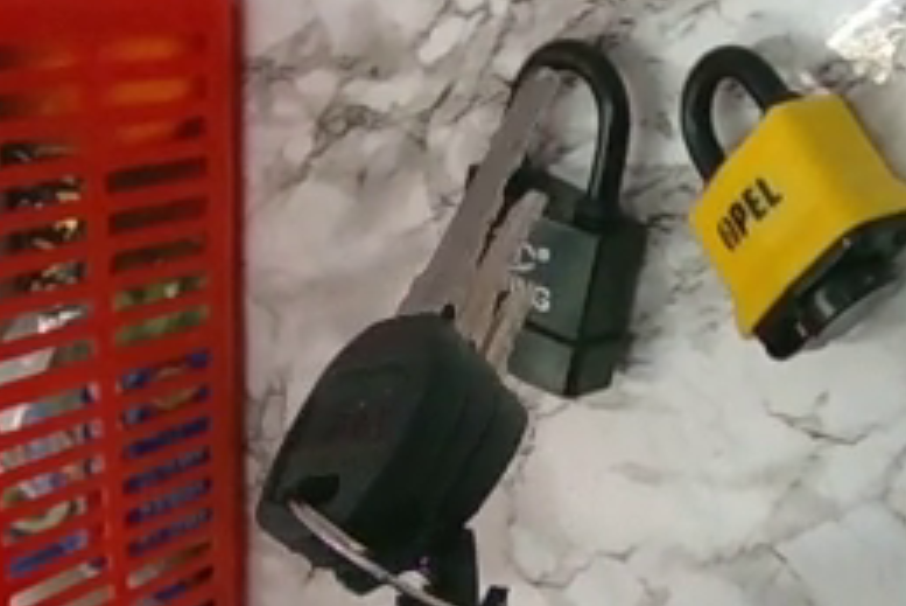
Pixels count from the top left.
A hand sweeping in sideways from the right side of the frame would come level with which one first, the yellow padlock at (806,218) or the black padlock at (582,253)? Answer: the yellow padlock
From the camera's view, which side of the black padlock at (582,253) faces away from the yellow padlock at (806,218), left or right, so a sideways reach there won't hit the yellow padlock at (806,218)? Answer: left
